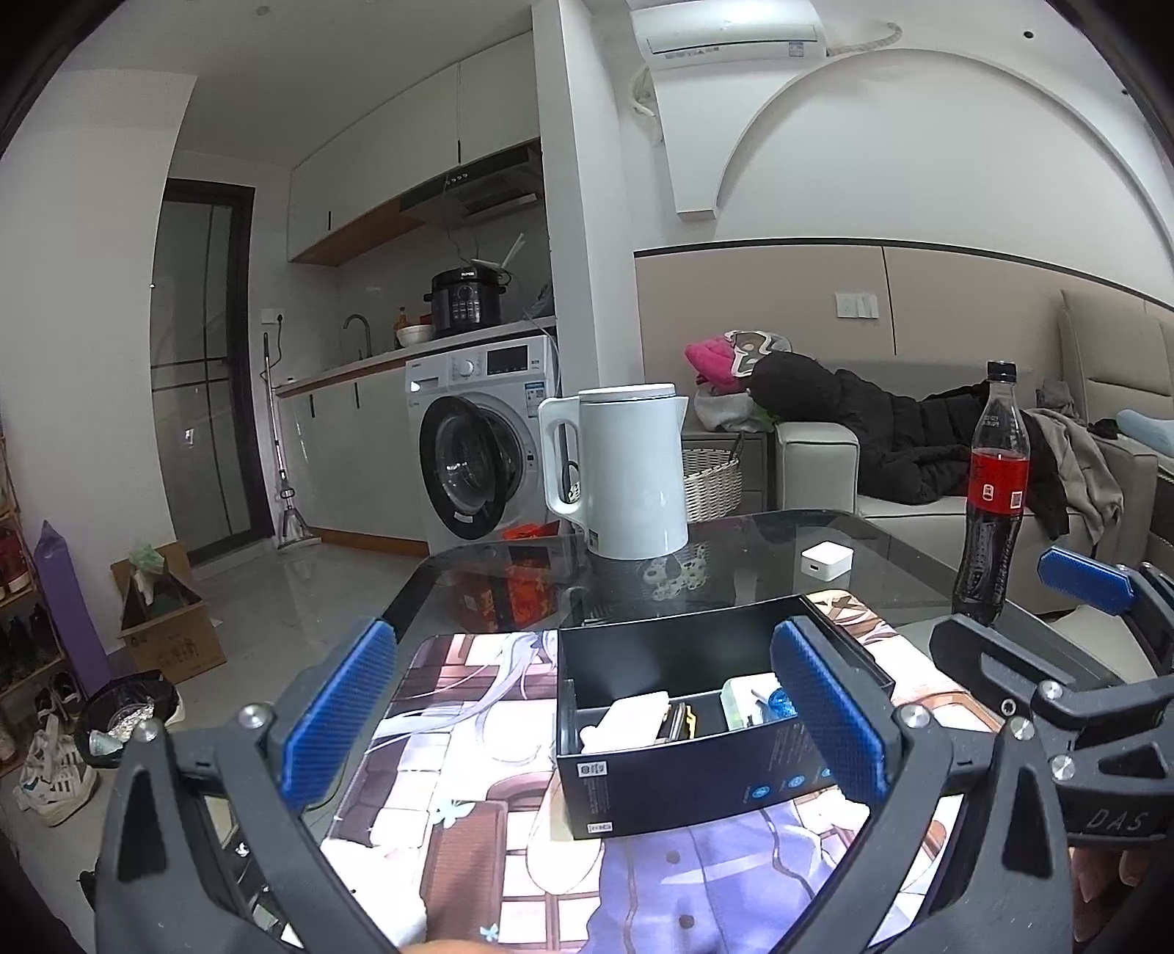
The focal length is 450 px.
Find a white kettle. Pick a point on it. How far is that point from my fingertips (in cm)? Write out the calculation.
Where the fingertips would meet: at (583, 605), depth ≈ 13.1 cm
White kettle: at (629, 508), depth ≈ 57.9 cm
Ahead = object depth − fingertip depth = 57.9 − 13.1 = 44.8 cm
Right of the fingertips ≈ 5.9 cm
Down from the fingertips ≈ -0.9 cm
Straight-line distance = √(ahead² + right² + down²) = √(44.8² + 5.9² + (-0.9)²) = 45.2 cm
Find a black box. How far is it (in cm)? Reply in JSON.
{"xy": [719, 773], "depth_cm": 17.8}
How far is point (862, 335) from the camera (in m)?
1.424
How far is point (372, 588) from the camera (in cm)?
161.2
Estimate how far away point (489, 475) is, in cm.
144.1
